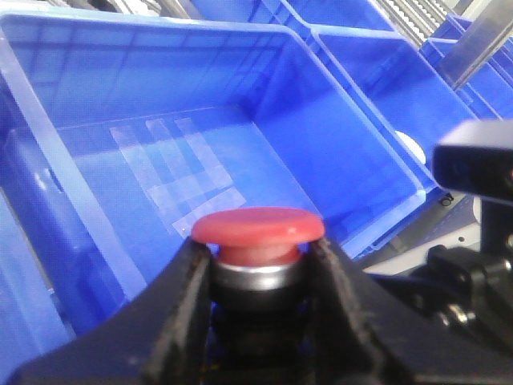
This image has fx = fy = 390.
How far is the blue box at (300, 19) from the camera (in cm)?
86.7
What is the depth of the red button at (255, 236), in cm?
9.2
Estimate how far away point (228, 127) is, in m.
0.650
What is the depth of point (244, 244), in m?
0.087
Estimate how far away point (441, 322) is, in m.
0.156
